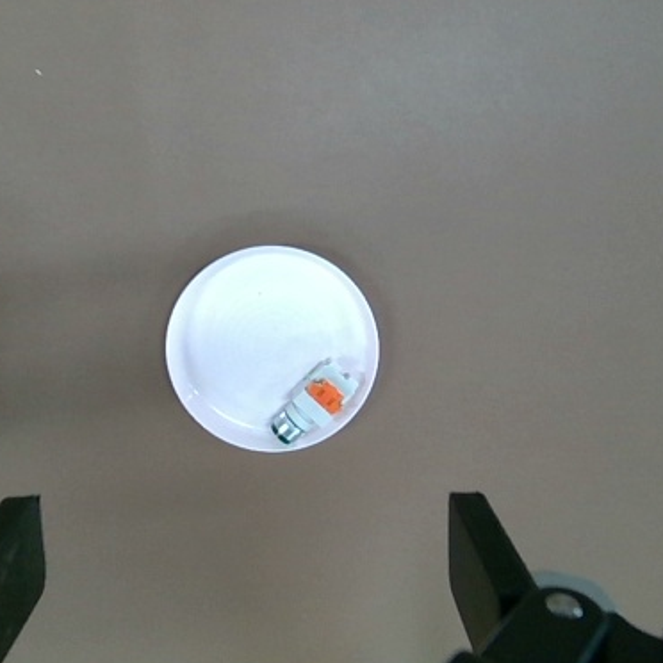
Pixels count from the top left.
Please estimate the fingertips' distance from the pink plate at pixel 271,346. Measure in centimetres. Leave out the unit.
44.8
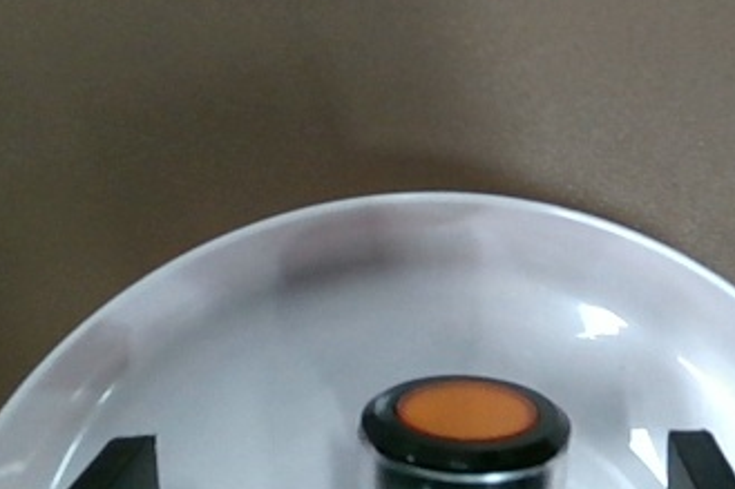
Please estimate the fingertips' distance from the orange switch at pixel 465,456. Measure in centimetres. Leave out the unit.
4.0
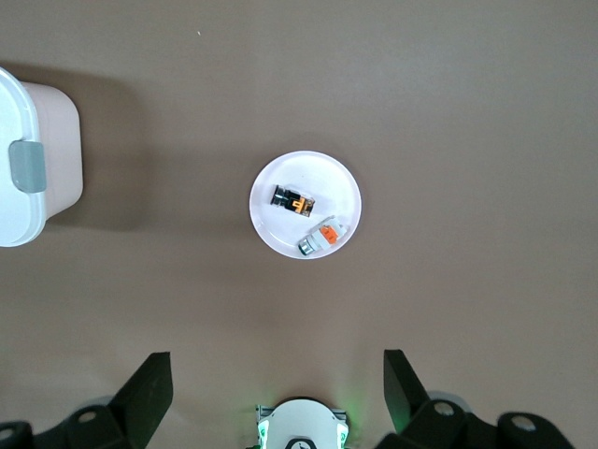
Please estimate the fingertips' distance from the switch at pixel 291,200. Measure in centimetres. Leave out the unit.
42.8
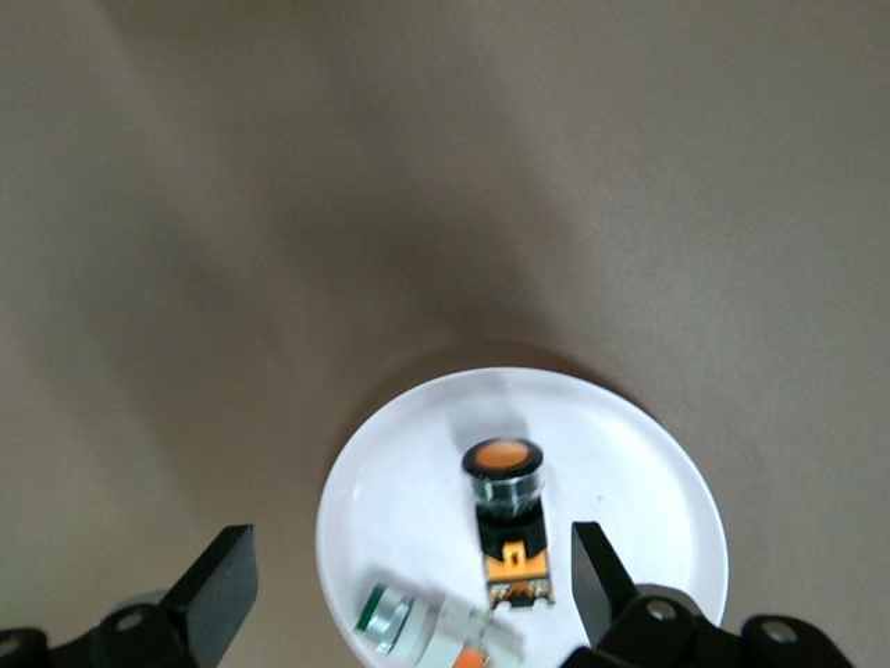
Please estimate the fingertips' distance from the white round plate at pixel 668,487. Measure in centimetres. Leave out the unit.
12.9
